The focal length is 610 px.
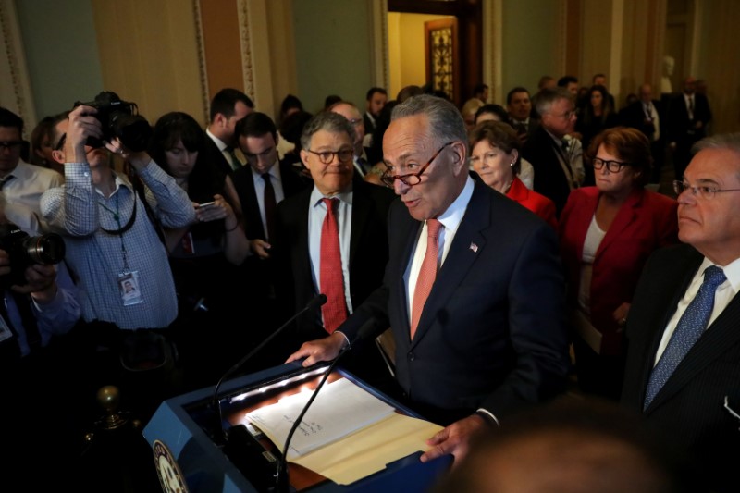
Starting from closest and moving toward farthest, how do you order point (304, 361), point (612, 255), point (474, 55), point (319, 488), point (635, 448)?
point (635, 448) → point (319, 488) → point (304, 361) → point (612, 255) → point (474, 55)

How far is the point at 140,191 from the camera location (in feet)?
7.62

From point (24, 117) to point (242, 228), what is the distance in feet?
10.0

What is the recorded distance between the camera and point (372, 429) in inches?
47.2

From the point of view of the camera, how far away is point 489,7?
27.9 feet

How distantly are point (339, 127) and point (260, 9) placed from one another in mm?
3178

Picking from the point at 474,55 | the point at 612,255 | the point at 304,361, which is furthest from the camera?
the point at 474,55

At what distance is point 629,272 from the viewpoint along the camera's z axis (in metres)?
2.41

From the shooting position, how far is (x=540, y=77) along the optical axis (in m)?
9.45

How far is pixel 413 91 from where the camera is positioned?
14.7ft

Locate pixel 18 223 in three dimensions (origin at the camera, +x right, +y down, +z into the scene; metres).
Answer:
(-1.26, -0.08, 2.18)

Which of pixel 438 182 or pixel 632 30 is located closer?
pixel 438 182

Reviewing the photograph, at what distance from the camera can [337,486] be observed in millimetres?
1002

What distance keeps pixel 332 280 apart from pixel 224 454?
1.26m

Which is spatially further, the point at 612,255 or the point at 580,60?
the point at 580,60

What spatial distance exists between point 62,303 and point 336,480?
4.74ft

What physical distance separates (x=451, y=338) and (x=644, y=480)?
97 centimetres

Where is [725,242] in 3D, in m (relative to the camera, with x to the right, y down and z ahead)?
(0.82, -0.01, 1.41)

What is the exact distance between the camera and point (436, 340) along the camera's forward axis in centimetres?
149

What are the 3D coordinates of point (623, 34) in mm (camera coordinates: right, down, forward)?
(4006, -3342, 9594)

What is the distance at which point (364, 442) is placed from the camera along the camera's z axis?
1.15 m

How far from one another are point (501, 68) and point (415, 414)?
8.30 m

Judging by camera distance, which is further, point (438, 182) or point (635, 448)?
point (438, 182)
